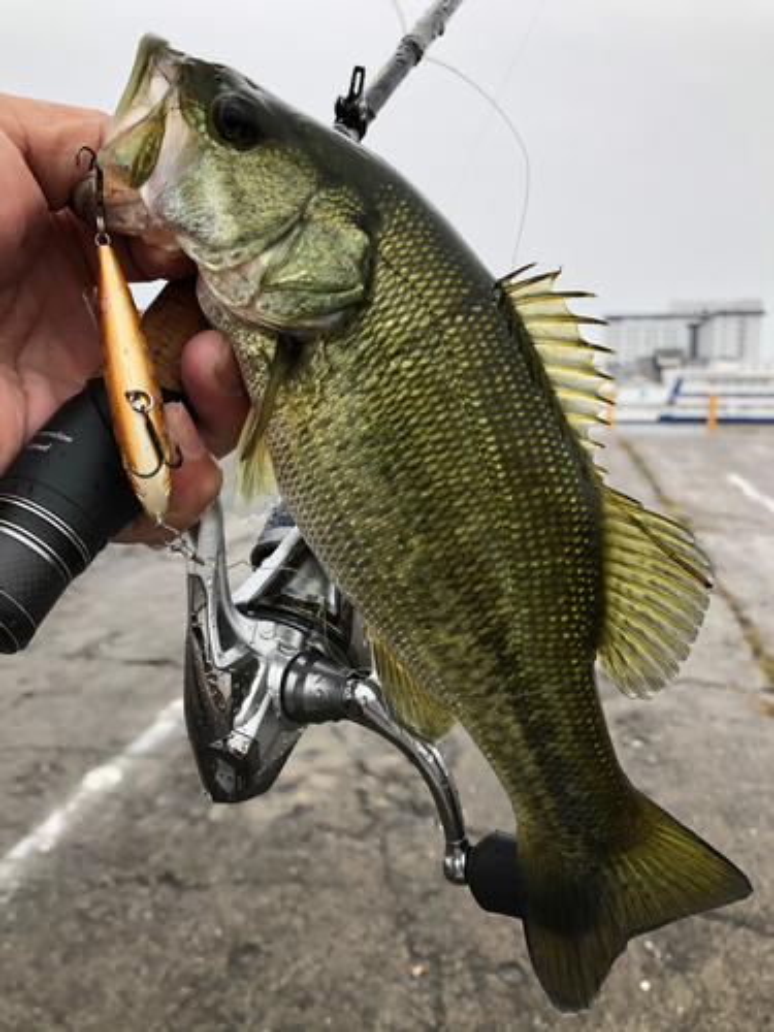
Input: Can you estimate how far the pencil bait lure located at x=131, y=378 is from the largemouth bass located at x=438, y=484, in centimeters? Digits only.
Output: 8.0
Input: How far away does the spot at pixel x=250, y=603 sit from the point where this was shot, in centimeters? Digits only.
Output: 34.1
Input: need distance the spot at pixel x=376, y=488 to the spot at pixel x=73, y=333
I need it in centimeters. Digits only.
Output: 14.2
